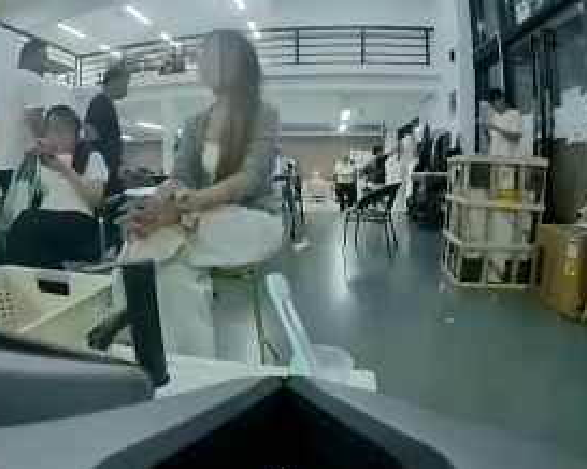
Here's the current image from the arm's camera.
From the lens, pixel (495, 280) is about 2.00 m away.
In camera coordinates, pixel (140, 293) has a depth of 0.37 m.
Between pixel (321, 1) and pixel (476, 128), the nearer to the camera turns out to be pixel (476, 128).
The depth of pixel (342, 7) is 5.17 m.
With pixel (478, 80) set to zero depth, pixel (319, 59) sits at 1.38 m.
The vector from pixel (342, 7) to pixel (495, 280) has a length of 5.53 m.
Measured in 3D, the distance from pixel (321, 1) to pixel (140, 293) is 6.57 m.
